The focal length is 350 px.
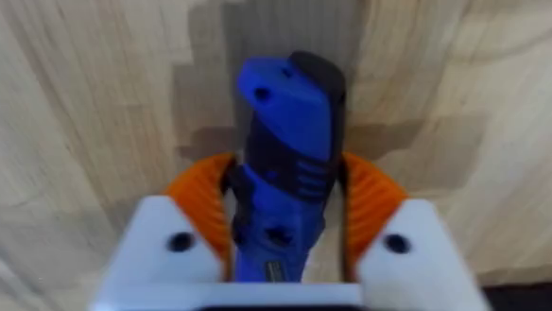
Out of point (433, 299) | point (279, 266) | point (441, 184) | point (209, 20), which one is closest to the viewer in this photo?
point (433, 299)

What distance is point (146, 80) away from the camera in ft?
0.52

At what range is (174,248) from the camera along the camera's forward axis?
0.436 ft

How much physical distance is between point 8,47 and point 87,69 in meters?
0.03

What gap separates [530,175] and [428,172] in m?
0.07

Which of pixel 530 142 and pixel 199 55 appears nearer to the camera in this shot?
pixel 199 55

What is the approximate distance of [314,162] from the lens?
6.53 inches

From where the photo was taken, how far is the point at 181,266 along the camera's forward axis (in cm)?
12.1

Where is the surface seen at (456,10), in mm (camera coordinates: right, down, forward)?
(75, -61, 142)

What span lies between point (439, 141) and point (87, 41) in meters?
0.18

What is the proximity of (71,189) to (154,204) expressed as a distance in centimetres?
9.0

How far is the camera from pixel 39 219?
0.23m

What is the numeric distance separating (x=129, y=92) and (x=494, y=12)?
0.541 feet

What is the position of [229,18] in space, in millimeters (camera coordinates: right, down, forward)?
(-19, -56, 141)

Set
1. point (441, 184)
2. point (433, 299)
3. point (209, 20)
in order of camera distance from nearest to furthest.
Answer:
point (433, 299) → point (209, 20) → point (441, 184)

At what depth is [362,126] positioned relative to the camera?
183 millimetres

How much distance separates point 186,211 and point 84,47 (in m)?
0.08

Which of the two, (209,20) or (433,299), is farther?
(209,20)

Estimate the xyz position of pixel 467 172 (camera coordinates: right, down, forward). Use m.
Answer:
(0.119, 0.011, 0.212)

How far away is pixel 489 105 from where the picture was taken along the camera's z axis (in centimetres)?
17.7

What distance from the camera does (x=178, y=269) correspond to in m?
0.12

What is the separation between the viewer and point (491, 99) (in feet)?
0.57
